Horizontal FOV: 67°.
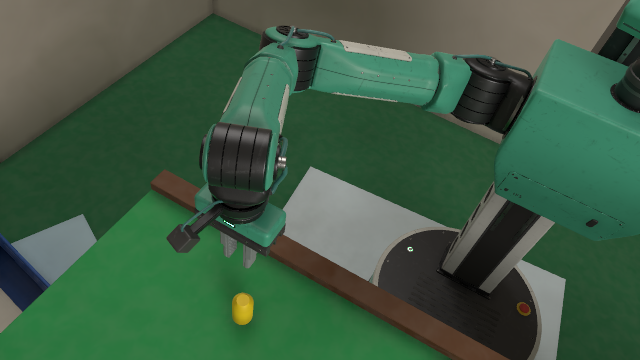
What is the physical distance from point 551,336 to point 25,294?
1.933 metres

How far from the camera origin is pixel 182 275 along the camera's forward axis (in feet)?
3.227

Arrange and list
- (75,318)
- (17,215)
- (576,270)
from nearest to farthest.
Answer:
(75,318), (17,215), (576,270)

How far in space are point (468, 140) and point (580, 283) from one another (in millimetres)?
858

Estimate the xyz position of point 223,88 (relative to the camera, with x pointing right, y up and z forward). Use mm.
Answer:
(-498, 472, 2488)

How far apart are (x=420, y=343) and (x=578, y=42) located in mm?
1629

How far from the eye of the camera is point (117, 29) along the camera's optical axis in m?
2.255

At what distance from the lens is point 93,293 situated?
0.935 m

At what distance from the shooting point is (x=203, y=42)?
2.702 m

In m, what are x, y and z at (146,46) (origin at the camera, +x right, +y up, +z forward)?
(-0.898, 0.691, 2.494)

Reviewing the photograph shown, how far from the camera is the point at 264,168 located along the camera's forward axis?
0.503 metres

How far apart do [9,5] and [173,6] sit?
3.040 ft

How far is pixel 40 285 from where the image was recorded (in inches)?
64.72

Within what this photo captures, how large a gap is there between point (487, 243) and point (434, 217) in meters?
0.694

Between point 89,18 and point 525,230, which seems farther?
point 89,18

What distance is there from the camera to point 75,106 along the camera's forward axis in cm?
224.2

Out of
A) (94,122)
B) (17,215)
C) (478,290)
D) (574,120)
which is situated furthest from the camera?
(94,122)

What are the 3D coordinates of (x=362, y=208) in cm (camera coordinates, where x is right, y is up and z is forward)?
(18.7, -12.5, 211.7)

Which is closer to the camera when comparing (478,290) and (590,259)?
(478,290)

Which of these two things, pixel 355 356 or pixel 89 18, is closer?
pixel 355 356

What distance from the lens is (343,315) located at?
0.978 meters

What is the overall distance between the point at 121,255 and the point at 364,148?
153.5cm

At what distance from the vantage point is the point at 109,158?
6.904 ft
